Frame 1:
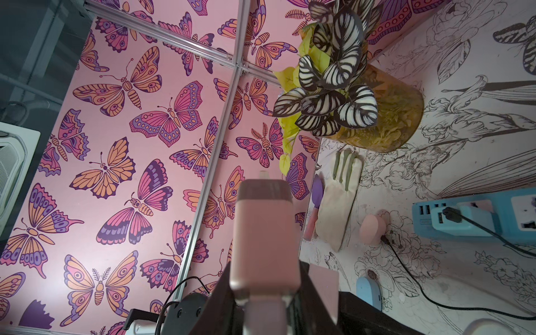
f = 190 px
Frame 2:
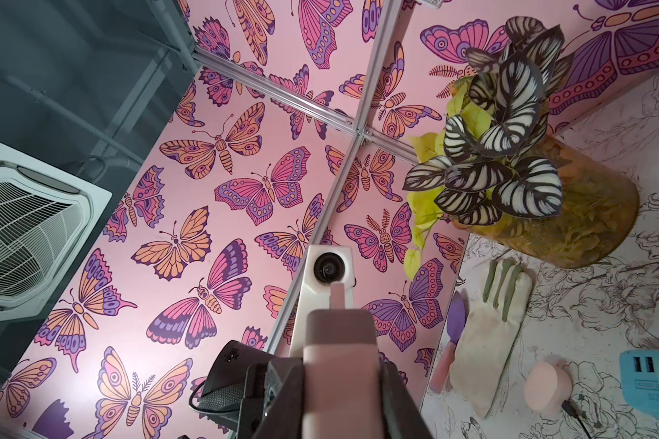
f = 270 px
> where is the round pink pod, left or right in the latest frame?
Right
